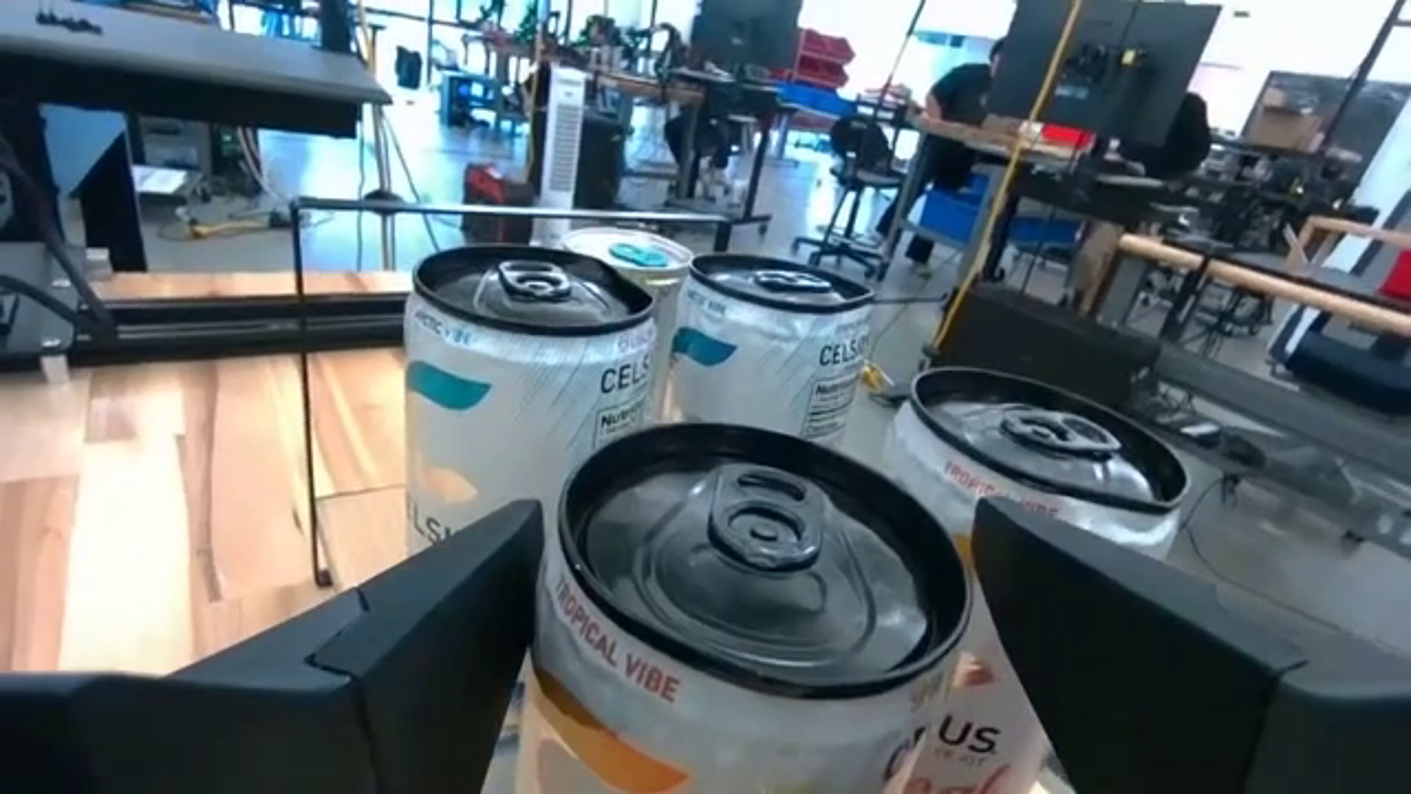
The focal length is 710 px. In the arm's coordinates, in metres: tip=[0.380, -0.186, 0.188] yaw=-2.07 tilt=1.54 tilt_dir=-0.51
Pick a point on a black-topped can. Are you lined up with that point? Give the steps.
Black-topped can: pixel (759, 578)
Going straight down, the gripper lands at: (769, 523)
Offset right in the picture ≈ -0.004 m
Offset up in the picture ≈ -0.020 m
Picture right, in the arm's axes = (cos(yaw), sin(yaw)) = (cos(-2.07), sin(-2.07)) = (-0.479, -0.878)
Picture up, in the arm's axes = (-sin(yaw), cos(yaw)) = (0.878, -0.479)
Move = offset right · picture right + offset up · picture up = -0.004 · (-0.479, -0.878) + (-0.020) · (0.878, -0.479) = (-0.016, 0.013) m
New position = tip + move = (0.380, -0.186) + (-0.016, 0.013) = (0.364, -0.173) m
Distance to move = √((-0.016)² + 0.013²) = 0.021 m
Lined up (within 0.02 m)? 0.021 ≥ 0.02, so no
